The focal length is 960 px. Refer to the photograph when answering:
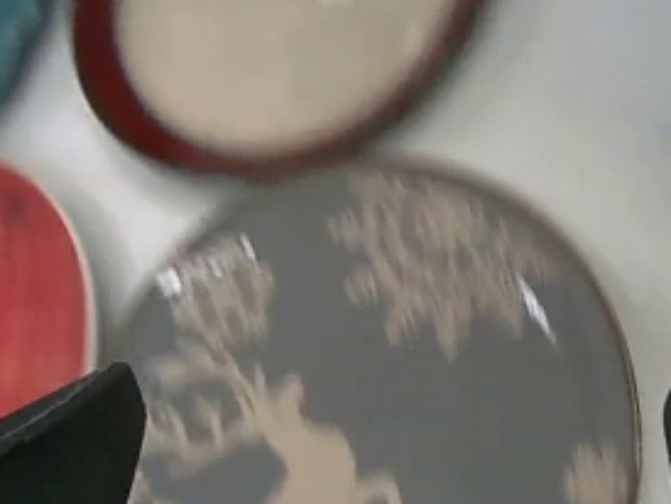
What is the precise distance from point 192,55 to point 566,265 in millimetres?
204

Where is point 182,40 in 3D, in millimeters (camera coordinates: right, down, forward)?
(-67, -94, 442)

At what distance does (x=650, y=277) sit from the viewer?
1.072 ft

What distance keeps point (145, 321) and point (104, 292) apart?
0.042 meters

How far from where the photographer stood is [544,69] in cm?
36.8

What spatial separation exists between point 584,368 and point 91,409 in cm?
21.7

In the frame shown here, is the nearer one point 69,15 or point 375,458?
point 375,458

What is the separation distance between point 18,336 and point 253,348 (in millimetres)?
114

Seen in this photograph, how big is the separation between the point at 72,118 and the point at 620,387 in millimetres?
288

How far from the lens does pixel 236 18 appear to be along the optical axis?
43.3cm

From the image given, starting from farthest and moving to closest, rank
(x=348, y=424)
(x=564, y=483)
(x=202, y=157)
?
1. (x=202, y=157)
2. (x=348, y=424)
3. (x=564, y=483)

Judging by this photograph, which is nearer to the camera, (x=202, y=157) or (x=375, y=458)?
(x=375, y=458)

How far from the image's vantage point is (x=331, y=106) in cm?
39.9

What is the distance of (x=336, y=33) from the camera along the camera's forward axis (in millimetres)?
408

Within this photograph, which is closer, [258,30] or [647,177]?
[647,177]

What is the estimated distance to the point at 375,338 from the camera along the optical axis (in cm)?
35.9

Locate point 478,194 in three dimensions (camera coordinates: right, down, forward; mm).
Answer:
(52, -21, 346)

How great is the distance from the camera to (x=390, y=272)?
1.185 feet

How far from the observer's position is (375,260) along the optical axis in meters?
0.365

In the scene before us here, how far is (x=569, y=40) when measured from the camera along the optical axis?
367mm

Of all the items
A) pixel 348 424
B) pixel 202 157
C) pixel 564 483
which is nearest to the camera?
pixel 564 483

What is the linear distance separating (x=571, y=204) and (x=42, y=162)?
253 millimetres

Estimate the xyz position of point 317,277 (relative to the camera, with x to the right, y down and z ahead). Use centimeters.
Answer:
(-0.6, 1.0, 37.4)
